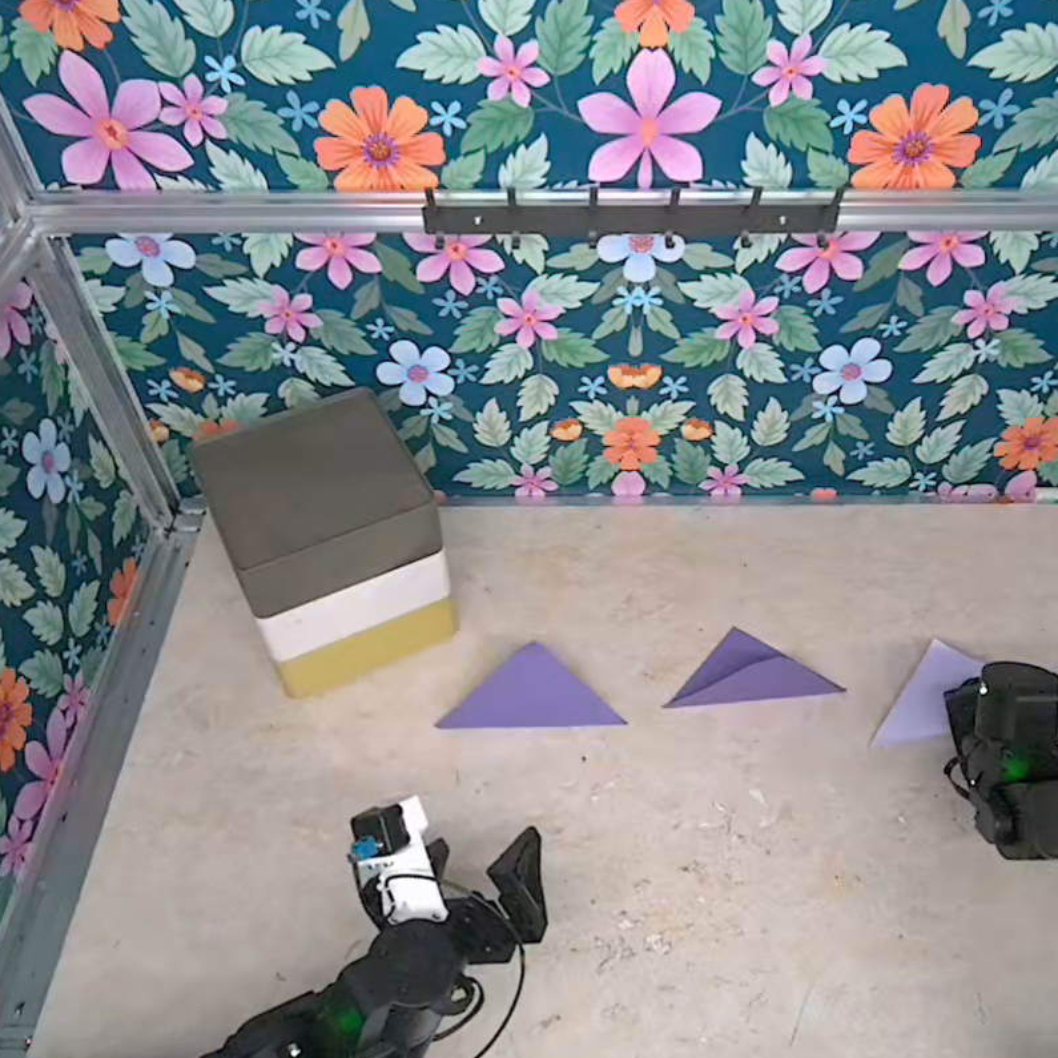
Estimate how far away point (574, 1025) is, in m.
0.840
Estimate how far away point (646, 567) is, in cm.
116.8
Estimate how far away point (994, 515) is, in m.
1.234
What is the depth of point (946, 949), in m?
0.879
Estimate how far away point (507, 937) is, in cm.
71.8
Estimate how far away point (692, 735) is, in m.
1.024
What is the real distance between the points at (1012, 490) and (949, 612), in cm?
24.7
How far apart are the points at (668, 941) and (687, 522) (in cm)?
52.6
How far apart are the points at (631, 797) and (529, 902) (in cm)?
27.4
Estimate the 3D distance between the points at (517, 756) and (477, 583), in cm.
24.0
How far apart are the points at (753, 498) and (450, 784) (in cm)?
54.5
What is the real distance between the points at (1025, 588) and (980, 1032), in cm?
51.3
